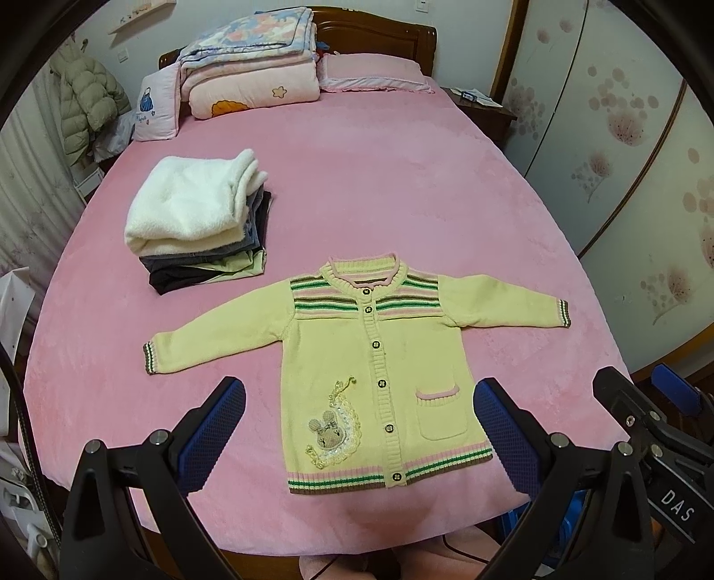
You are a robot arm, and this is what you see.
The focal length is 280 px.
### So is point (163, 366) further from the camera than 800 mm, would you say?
no

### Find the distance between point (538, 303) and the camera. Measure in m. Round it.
0.50 m

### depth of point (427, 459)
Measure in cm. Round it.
34 cm

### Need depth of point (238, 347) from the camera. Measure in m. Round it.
0.43 m

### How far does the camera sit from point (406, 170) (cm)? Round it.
73 cm

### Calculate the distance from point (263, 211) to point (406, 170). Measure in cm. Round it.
42 cm

